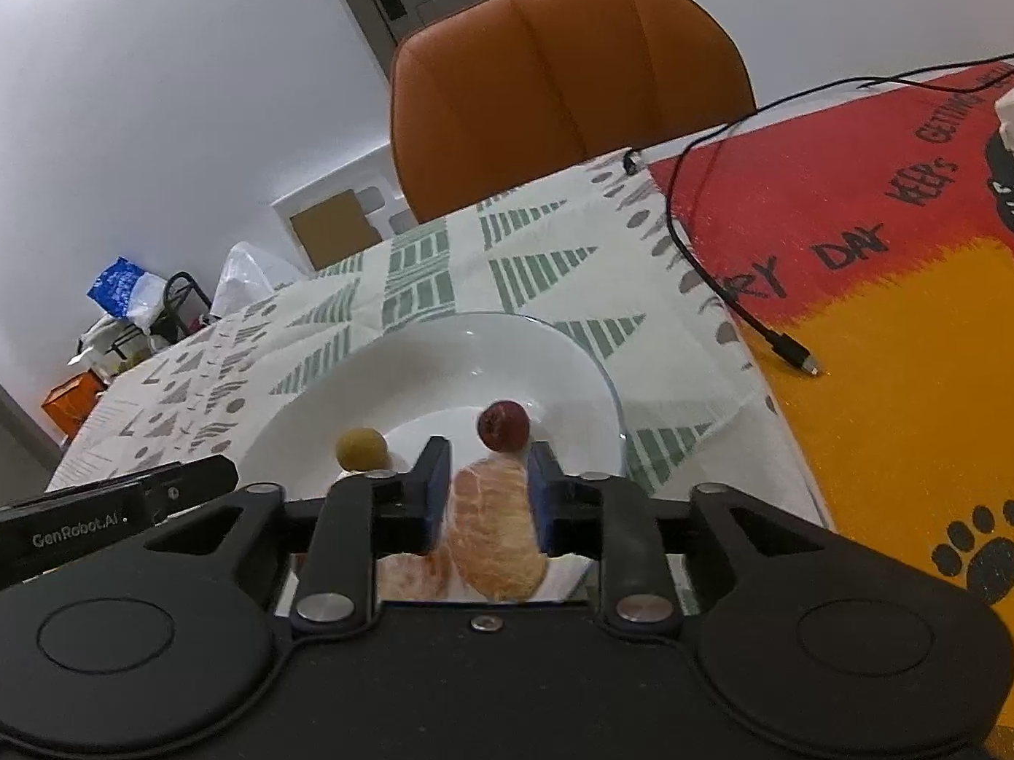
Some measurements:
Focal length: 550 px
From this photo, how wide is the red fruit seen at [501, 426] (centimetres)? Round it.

Approximately 2 cm

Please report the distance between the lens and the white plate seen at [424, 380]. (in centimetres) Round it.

Approximately 29 cm

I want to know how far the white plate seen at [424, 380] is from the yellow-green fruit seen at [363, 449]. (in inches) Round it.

Approximately 2 in

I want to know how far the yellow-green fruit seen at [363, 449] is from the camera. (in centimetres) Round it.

Approximately 26 cm

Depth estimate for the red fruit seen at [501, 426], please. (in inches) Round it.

Approximately 9 in

